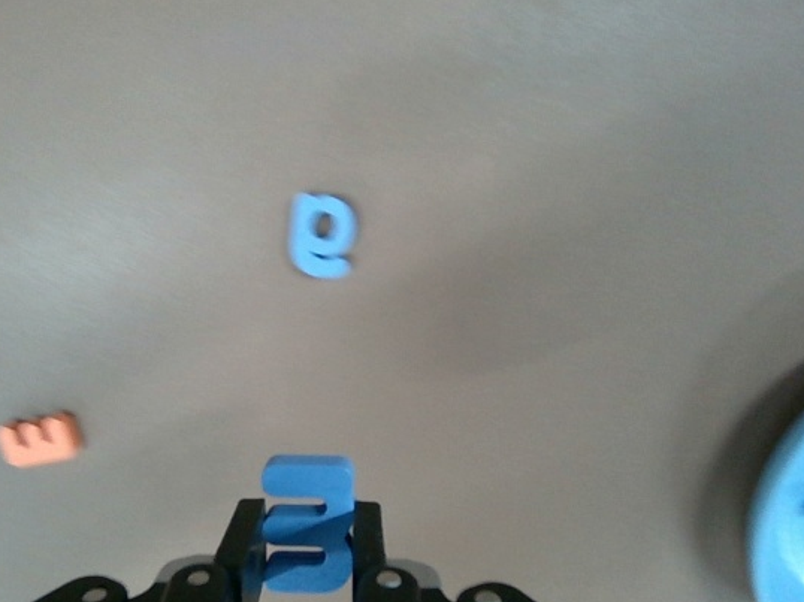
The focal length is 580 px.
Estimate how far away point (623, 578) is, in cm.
29.3
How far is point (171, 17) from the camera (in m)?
0.221
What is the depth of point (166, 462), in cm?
27.4
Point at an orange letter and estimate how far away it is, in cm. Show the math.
Position in the image: (41, 438)
Edges: (35, 417), (44, 465)
Span in the image = √((44 - 35)² + (465 - 417)²) = 49 px
True span ≈ 2.3 cm
Distance = focal length × true span / span in the image = 580 × 2.3 / 49 = 27.2 cm
